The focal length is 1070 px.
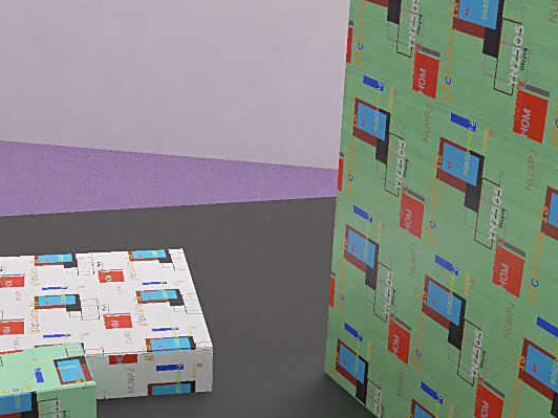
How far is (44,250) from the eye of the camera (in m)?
0.806

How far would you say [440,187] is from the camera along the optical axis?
528mm

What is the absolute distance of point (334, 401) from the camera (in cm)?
62.5

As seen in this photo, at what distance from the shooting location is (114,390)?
61.6 centimetres

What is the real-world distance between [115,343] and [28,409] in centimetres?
8.1

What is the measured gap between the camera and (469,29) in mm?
491

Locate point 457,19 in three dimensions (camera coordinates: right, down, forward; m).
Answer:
(0.083, -0.088, 0.497)

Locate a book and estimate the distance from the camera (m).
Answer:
(42, 306), 0.657 m

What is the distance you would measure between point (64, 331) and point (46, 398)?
0.082 meters

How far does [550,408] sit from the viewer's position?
1.580ft

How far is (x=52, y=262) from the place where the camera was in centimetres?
71.8

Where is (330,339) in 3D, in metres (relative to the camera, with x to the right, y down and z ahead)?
(0.031, 0.079, 0.643)

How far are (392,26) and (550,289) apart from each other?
0.159 m

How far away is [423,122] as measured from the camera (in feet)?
1.744
